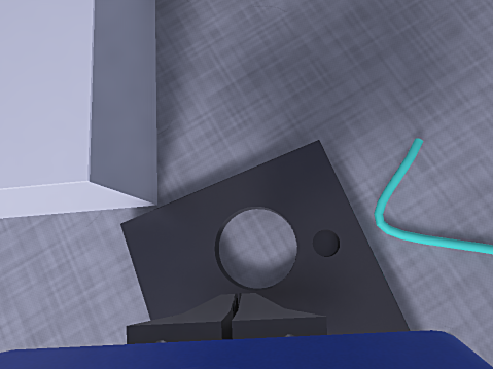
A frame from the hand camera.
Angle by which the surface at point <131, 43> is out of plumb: 0°
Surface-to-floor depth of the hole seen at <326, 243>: 1 cm
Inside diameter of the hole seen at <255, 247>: 5 cm
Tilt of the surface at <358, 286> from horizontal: 0°
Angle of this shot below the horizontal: 77°
